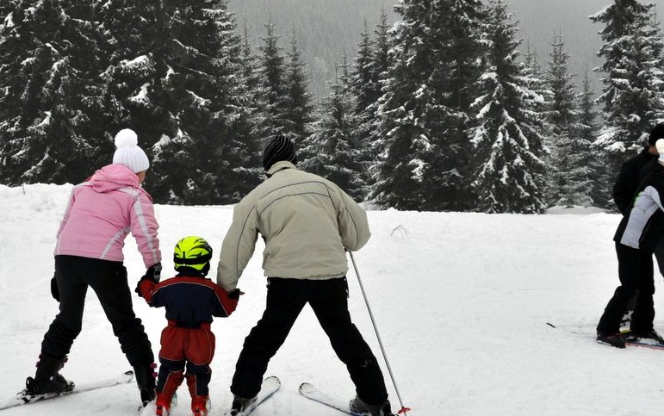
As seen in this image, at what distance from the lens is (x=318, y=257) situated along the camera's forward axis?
13.0 feet

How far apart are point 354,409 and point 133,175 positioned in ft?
8.06

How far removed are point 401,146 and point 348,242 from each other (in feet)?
80.7

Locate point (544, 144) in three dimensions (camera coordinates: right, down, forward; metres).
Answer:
(10.59, -3.17, 28.78)

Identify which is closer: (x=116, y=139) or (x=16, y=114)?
(x=116, y=139)

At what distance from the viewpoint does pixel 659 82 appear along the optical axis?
27.1m

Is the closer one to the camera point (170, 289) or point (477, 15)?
point (170, 289)

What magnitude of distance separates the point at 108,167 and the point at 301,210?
1.59 metres

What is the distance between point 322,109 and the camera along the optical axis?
34227 millimetres

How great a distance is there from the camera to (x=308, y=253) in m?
3.96

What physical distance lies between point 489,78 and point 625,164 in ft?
70.5

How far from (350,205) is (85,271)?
78.5 inches

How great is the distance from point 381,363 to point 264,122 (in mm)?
32213

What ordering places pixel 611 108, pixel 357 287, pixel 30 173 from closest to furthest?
pixel 357 287 < pixel 30 173 < pixel 611 108

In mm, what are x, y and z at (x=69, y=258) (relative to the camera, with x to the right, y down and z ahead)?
(-1925, 374, 4321)

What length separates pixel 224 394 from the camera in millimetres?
4899

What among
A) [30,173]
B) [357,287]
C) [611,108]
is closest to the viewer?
[357,287]

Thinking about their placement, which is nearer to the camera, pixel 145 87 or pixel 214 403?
pixel 214 403

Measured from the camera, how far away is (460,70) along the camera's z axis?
2956 cm

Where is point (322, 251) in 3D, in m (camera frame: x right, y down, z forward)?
(-0.06, 0.30, 4.00)

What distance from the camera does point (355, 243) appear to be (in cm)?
431

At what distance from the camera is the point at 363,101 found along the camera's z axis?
38.5 metres

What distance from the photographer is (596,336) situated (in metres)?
6.52
